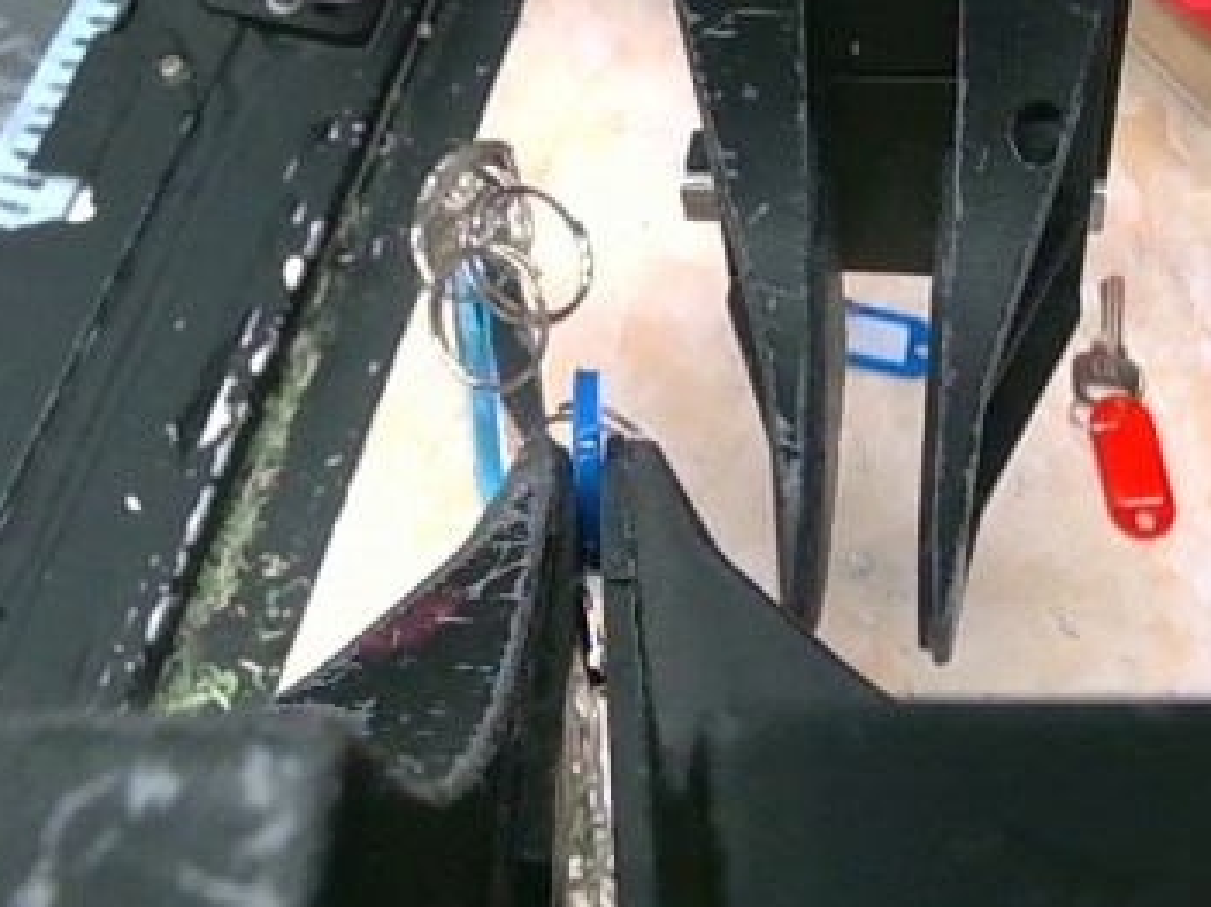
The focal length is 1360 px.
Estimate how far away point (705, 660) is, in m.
0.086
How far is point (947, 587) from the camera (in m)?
0.204
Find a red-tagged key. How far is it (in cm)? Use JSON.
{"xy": [1126, 439], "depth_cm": 44.5}
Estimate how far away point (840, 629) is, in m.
0.417
